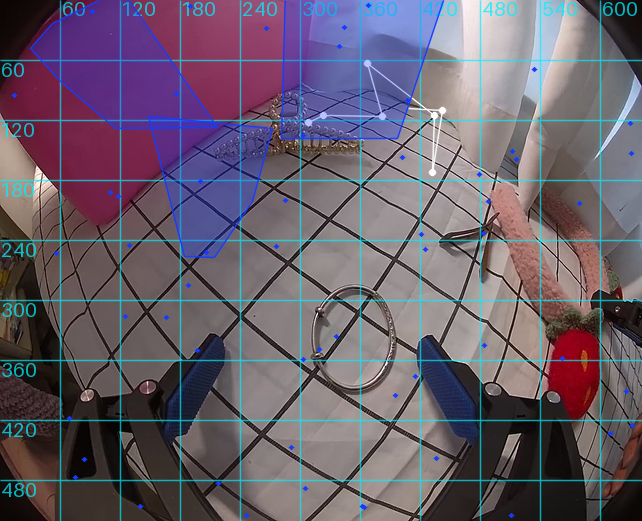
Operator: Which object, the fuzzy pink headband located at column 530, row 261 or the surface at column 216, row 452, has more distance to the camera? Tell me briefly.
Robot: The fuzzy pink headband located at column 530, row 261, it's more distant.
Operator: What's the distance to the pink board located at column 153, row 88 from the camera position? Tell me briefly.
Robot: Close to 4.2 inches.
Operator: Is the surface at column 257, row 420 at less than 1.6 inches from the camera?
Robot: no
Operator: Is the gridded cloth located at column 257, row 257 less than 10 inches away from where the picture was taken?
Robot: yes
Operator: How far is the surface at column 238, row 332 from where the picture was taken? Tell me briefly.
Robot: About 4.6 inches.
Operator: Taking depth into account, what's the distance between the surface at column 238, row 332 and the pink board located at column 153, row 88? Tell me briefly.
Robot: Approximately 7.0 inches.
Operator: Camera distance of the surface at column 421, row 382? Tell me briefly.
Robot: The depth is 4.3 inches.
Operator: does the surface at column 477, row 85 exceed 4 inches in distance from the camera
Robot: yes
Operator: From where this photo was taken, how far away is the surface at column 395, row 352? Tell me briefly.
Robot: Looks like 4.5 inches.
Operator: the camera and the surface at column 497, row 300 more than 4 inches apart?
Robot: yes
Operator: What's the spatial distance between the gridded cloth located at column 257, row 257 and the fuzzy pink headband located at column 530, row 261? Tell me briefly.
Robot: approx 7.1 inches
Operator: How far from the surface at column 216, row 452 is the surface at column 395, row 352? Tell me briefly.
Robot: The distance is about 4.1 inches.
